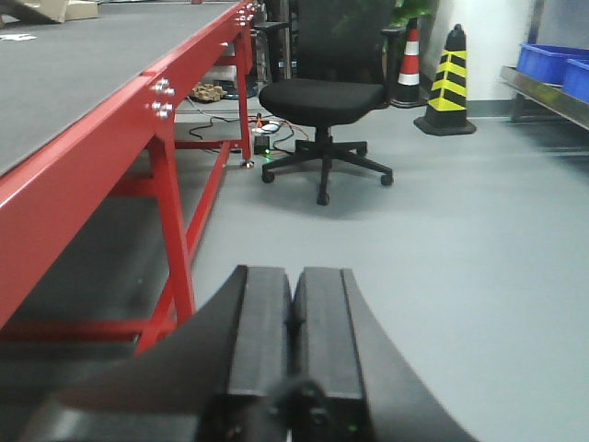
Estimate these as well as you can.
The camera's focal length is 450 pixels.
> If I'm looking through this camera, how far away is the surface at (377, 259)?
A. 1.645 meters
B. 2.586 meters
A
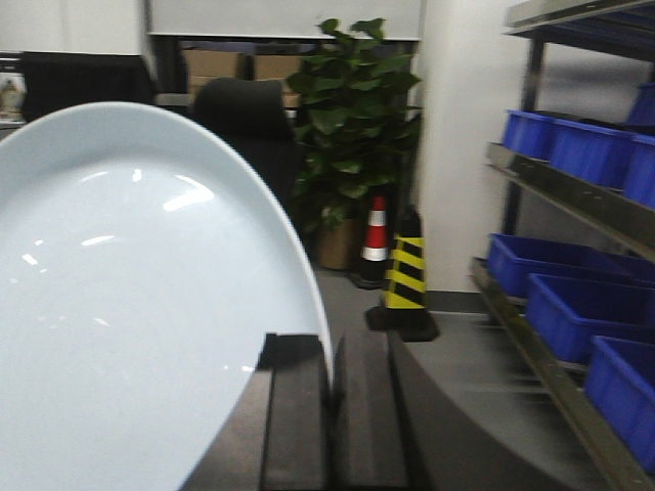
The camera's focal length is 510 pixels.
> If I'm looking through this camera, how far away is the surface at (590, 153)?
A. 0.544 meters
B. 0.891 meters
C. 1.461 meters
C
